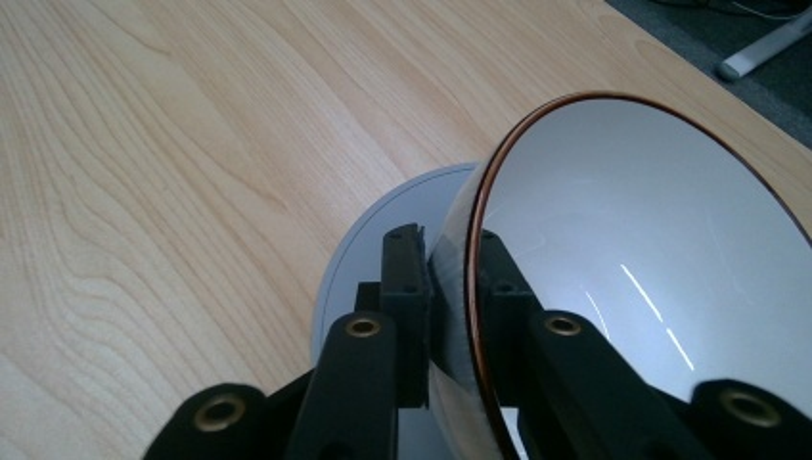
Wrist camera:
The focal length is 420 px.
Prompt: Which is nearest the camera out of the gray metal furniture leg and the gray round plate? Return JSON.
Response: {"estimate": "gray round plate"}

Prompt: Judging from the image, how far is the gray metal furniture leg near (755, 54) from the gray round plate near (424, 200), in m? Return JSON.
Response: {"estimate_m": 1.804}

